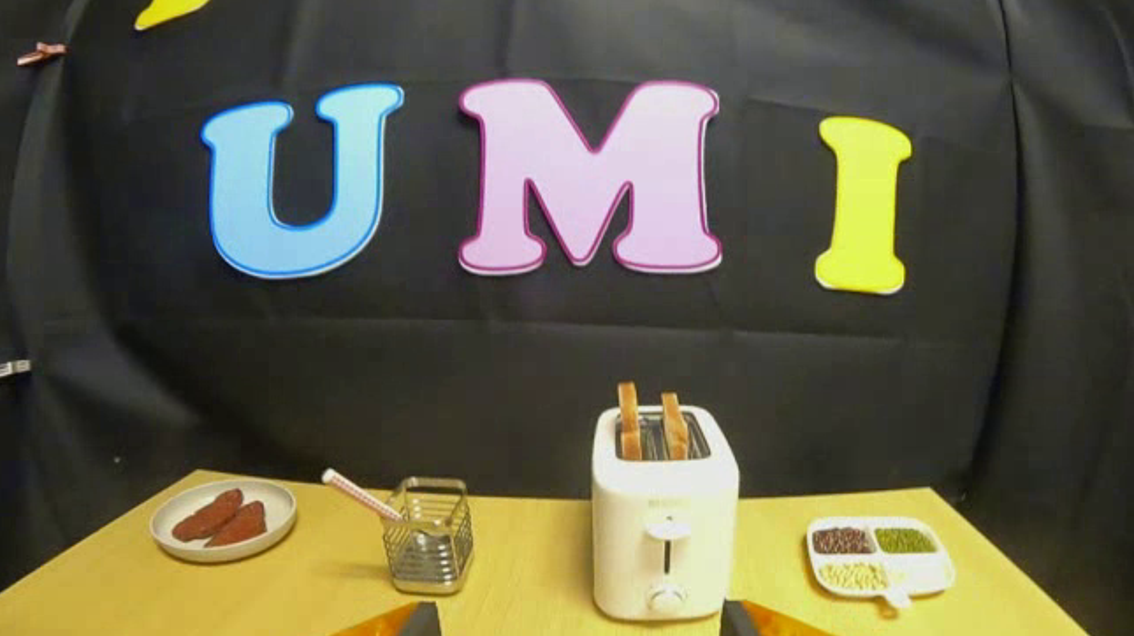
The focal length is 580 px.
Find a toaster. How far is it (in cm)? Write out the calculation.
Pixel: (660, 496)
Edges: (593, 511), (735, 511)
Span in the image = 735 − 593 = 142 px
Actual span ≈ 11.2 cm
Distance = focal length × actual span ÷ span in the image = 580 × 11.2 ÷ 142 = 45.7 cm
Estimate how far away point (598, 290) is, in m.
0.722
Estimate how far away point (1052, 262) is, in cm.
68.6
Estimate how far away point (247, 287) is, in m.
0.713
